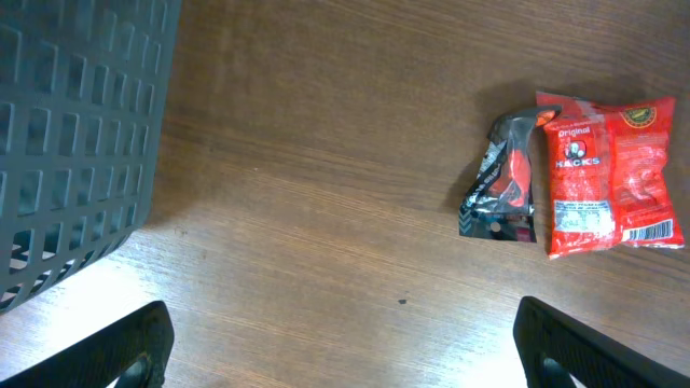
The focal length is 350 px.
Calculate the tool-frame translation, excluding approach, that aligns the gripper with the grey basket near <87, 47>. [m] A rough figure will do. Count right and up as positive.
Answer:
-0.17, 0.06
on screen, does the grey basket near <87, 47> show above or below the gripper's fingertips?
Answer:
above
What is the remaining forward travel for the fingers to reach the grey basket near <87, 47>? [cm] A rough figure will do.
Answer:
17
